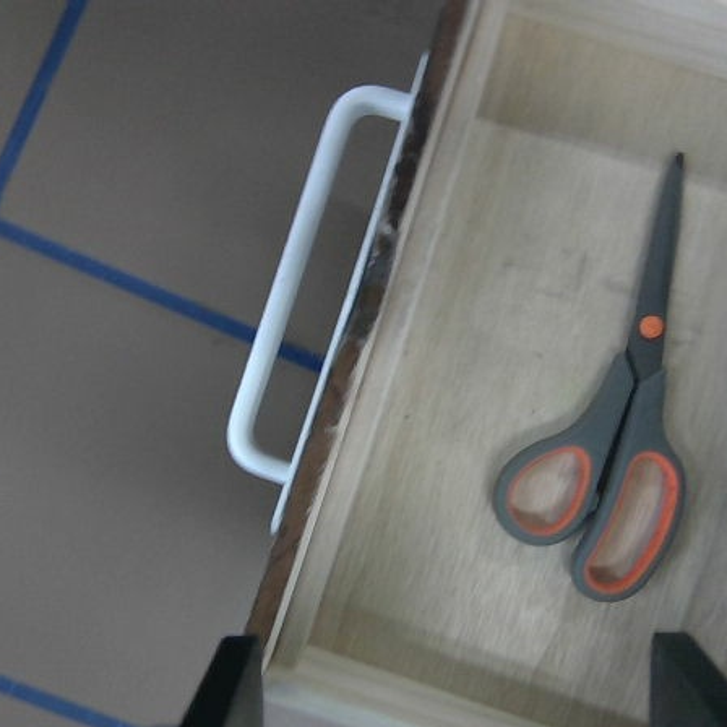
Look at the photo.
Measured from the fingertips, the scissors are 19.0 cm away.
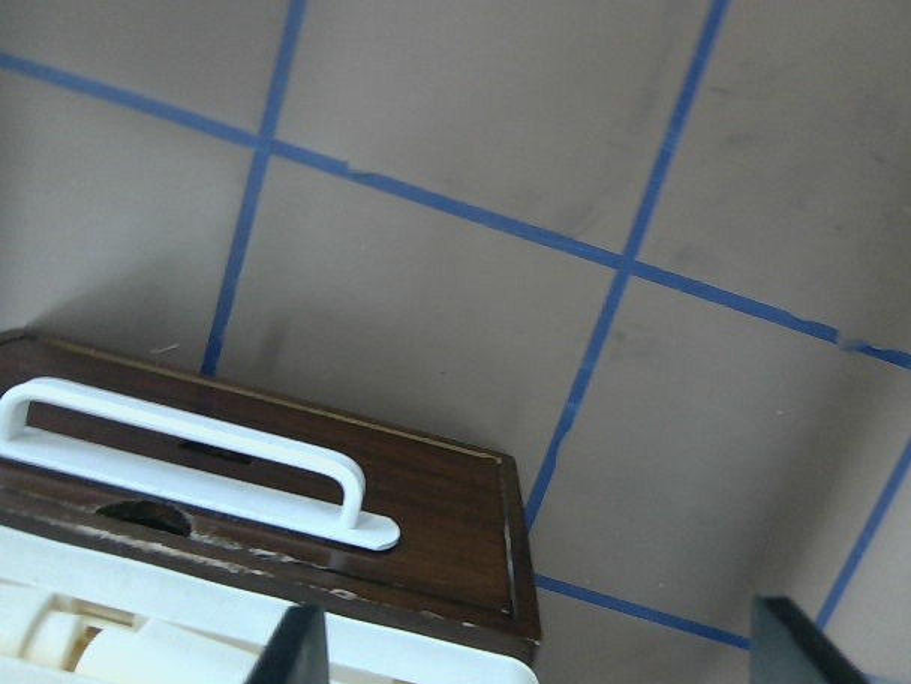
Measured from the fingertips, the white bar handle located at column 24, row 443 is 27.4 cm away.
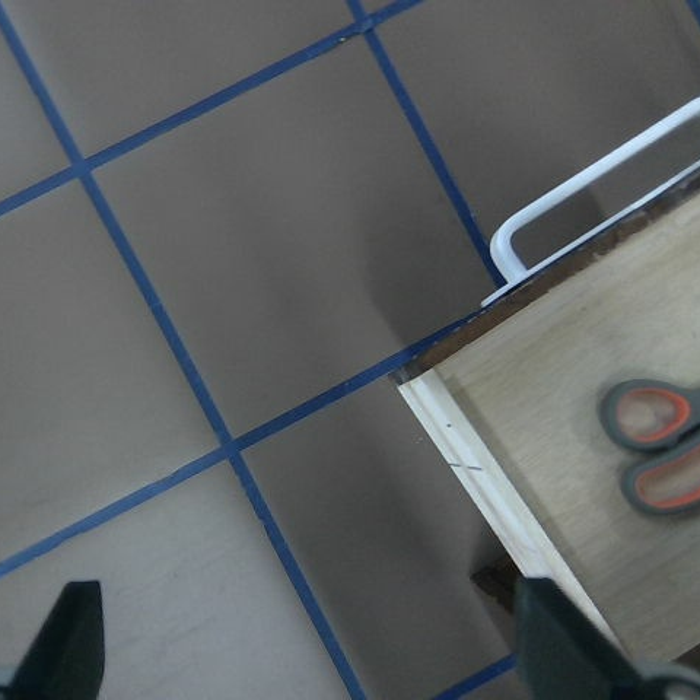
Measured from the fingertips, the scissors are 32.3 cm away.
